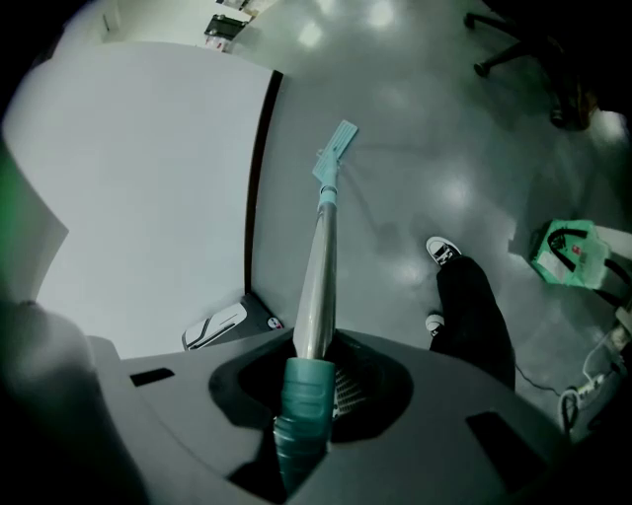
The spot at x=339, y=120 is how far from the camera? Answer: 72.4 centimeters
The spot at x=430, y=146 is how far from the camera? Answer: 49.4 centimeters
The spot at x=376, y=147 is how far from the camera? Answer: 65.1 centimeters
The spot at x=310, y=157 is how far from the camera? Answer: 92.0 centimeters
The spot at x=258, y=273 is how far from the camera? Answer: 178.9 centimeters
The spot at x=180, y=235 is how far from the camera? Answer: 103.6 centimeters
